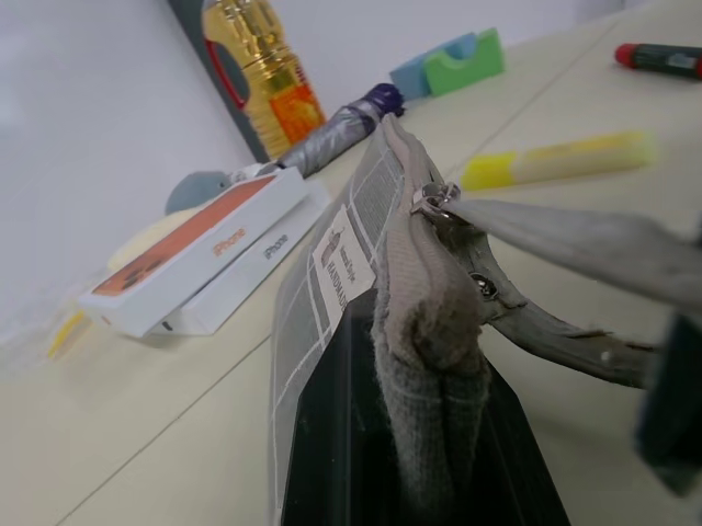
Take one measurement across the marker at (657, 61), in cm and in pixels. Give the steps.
True size ≈ 1.9 cm
Edge pixels: (657, 72), (659, 45)
Apparent size = √((659 - 657)² + (72 - 45)²) = 27 px
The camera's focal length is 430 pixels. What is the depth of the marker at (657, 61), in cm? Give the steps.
Depth = focal length · true size / apparent size = 430 · 1.9 / 27 = 30.3 cm
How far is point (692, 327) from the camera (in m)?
0.061
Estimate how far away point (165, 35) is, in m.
0.781
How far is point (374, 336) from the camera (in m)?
0.062
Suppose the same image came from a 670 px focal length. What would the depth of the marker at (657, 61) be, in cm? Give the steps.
Depth = focal length · true size / apparent size = 670 · 1.9 / 27 = 47.1 cm
